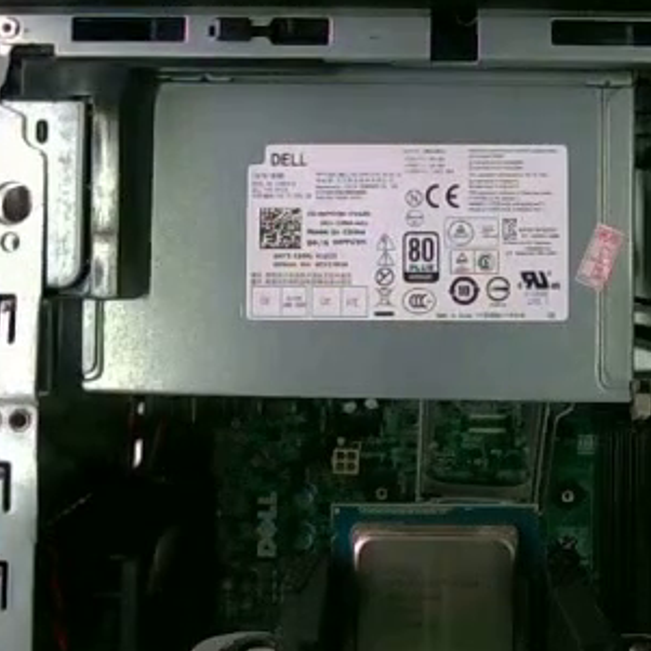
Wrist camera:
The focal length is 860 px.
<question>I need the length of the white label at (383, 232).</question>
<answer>7.7cm</answer>
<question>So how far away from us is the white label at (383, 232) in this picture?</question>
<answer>20.7cm</answer>
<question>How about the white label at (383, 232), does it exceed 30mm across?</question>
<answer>Yep</answer>
